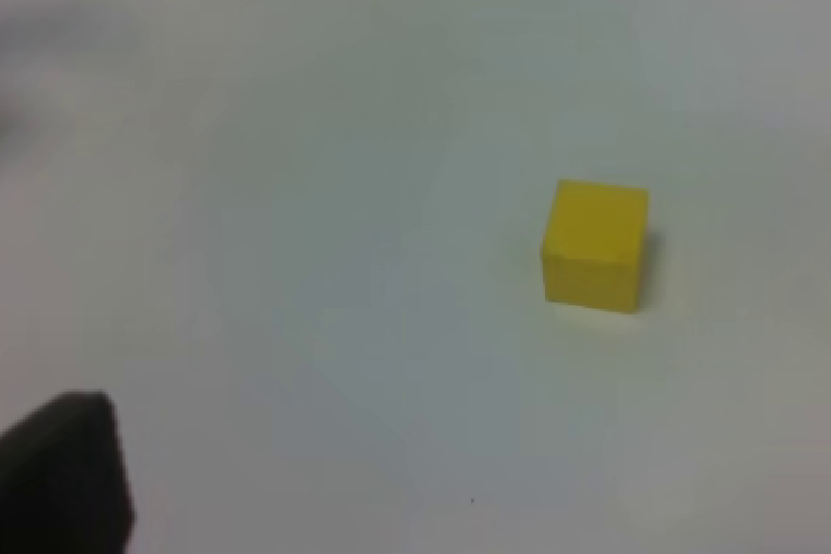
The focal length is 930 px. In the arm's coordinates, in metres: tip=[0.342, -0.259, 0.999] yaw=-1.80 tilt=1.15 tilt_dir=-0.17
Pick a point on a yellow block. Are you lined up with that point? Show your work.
Yellow block: pixel (597, 223)
Spot straight below the gripper: below the picture
Error right in the picture ≈ 0.034 m
Error up in the picture ≈ 0.193 m
Picture right, in the arm's axes = (cos(yaw), sin(yaw)) = (cos(-1.80), sin(-1.80)) = (-0.227, -0.974)
Picture up, in the arm's axes = (-sin(yaw), cos(yaw)) = (0.974, -0.227)
Move = error right * picture right + error up * picture up = 0.034 * (-0.227, -0.974) + 0.193 * (0.974, -0.227) = (0.180, -0.077) m
Goal = tip + move = (0.342, -0.259) + (0.180, -0.077) = (0.522, -0.336) m
Distance to move = sqrt(0.180^2 + (-0.077)^2) = 0.196 m
Lined up (within 0.02 m)? 0.196 >= 0.02, so no
